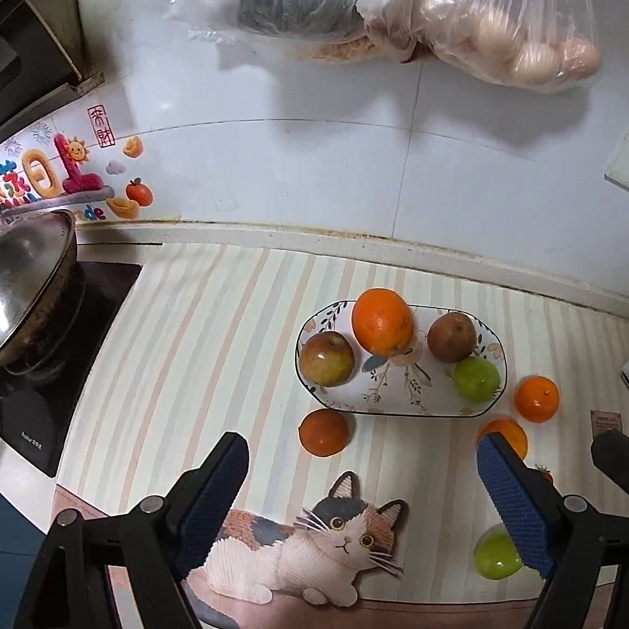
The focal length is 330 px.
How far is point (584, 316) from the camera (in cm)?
51.4
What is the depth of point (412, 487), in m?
0.364
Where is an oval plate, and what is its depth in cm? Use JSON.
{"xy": [405, 385], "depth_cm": 42.1}
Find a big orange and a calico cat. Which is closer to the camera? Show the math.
Big orange: at (381, 314), depth: about 38.5 cm
Calico cat: at (257, 557), depth: about 30.9 cm
Compare the depths: 30.9 < 38.5
Closer: calico cat
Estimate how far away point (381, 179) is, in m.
0.408
